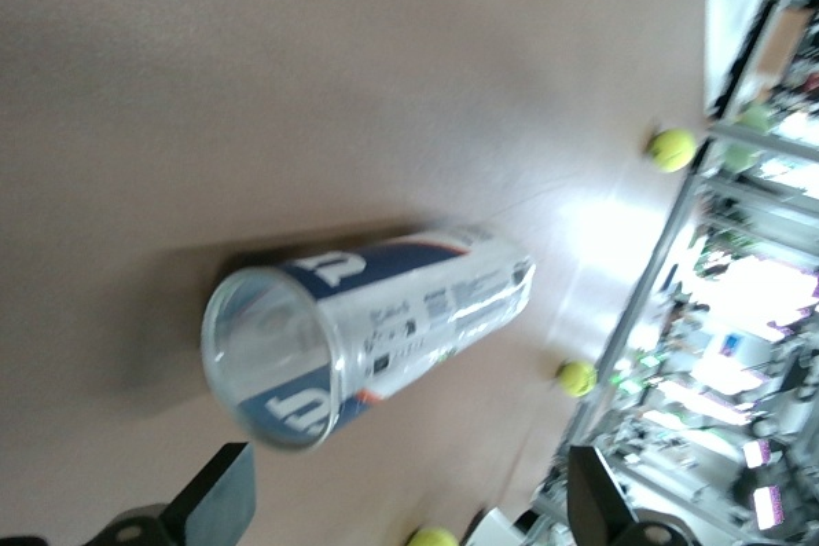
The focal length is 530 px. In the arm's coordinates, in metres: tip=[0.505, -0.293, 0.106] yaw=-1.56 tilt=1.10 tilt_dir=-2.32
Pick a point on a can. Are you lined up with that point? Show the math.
Can: pixel (309, 340)
Going straight down, the gripper lands at: (179, 321)
Offset right in the image ≈ 0.029 m
Offset up in the image ≈ -0.013 m
Image right, in the arm's axes = (cos(yaw), sin(yaw)) = (cos(-1.56), sin(-1.56)) = (0.011, -1.000)
Image up, in the arm's axes = (-sin(yaw), cos(yaw)) = (1.000, 0.011)
Move = offset right * image right + offset up * image up = 0.029 * (0.011, -1.000) + (-0.013) * (1.000, 0.011) = (-0.013, -0.029) m
Goal = tip + move = (0.505, -0.293) + (-0.013, -0.029) = (0.492, -0.322) m
Length of the move = sqrt((-0.013)^2 + (-0.029)^2) = 0.032 m
Lined up (within 0.02 m)? 0.032 >= 0.02, so no
